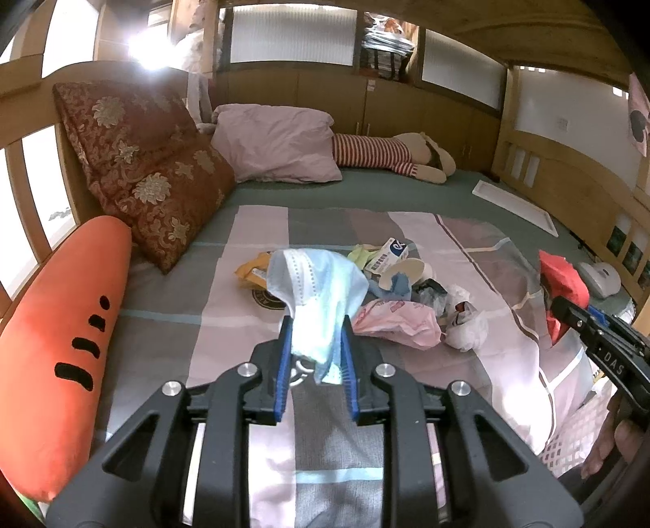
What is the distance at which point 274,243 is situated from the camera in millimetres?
510

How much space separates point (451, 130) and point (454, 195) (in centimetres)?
76.0

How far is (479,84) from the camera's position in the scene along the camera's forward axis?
1107mm

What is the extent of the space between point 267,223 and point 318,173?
35.0 centimetres

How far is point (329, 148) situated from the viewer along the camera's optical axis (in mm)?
935

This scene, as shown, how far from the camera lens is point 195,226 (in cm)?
48.0

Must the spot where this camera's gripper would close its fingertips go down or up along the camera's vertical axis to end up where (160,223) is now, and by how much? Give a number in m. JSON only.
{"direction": "up", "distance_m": 0.106}

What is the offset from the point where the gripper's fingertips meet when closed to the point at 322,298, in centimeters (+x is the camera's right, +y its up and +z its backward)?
(0.4, 1.7, 0.9)

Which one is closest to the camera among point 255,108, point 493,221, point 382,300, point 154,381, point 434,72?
point 154,381

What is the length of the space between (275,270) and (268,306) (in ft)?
0.829

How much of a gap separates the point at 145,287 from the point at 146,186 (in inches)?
7.49

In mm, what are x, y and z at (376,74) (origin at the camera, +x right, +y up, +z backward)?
(369, 1136, -1167)

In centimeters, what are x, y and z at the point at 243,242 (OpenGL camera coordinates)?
(-15.0, 4.1, -50.7)

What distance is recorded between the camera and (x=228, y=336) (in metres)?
0.317

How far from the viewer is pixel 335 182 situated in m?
0.848

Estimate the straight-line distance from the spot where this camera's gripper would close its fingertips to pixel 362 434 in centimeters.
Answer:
18.5

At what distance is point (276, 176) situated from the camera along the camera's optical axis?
2.635 ft

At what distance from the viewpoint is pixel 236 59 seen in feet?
3.335

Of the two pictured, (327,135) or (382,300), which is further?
(327,135)

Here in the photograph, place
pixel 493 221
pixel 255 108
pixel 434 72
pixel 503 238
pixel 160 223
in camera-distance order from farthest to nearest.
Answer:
1. pixel 434 72
2. pixel 255 108
3. pixel 493 221
4. pixel 503 238
5. pixel 160 223

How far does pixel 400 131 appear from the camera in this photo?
4.226 ft

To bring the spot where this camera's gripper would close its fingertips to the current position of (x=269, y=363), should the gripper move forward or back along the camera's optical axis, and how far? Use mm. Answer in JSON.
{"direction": "back", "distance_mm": 49}

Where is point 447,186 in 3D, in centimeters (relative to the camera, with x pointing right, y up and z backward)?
(60.5, 34.4, -99.2)

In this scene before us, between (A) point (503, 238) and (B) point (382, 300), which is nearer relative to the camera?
(B) point (382, 300)

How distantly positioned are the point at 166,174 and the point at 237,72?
1050 mm

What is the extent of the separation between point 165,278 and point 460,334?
488 mm

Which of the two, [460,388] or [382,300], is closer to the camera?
[460,388]
